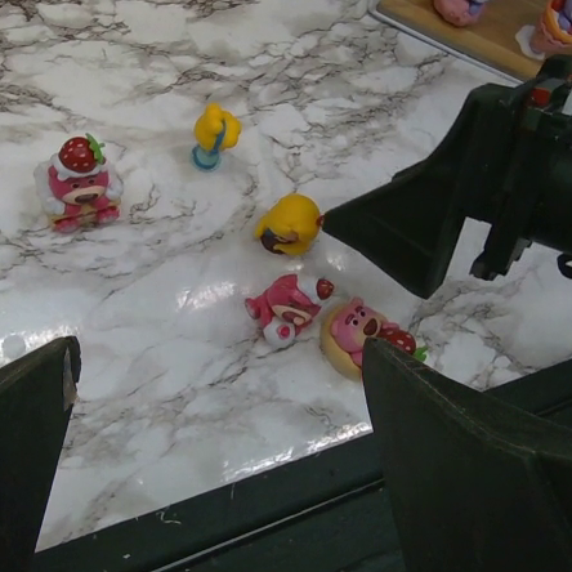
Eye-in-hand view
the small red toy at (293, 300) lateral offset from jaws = right 0.04m
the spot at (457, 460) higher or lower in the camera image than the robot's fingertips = lower
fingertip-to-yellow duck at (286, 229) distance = 0.21m
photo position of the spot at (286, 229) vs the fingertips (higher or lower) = higher
